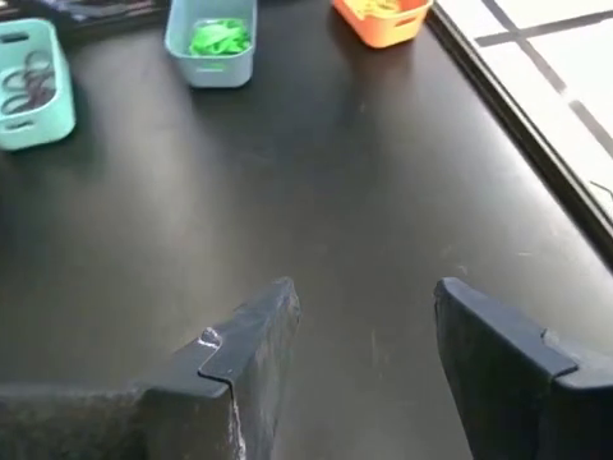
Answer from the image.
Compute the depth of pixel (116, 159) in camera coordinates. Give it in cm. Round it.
Roughly 50 centimeters from the viewpoint.
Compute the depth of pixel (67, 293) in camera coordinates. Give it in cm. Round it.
Depth: 42 centimeters.
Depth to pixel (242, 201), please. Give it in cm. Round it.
Depth: 47 centimeters.
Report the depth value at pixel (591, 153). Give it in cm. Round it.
Roughly 157 centimeters.
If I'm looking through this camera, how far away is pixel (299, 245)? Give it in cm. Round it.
Roughly 45 centimeters.
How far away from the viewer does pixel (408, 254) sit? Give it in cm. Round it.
45 centimeters, roughly.
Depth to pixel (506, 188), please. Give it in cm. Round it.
About 49 centimeters.
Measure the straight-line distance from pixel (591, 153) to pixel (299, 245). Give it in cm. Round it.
I'd say 163 centimeters.
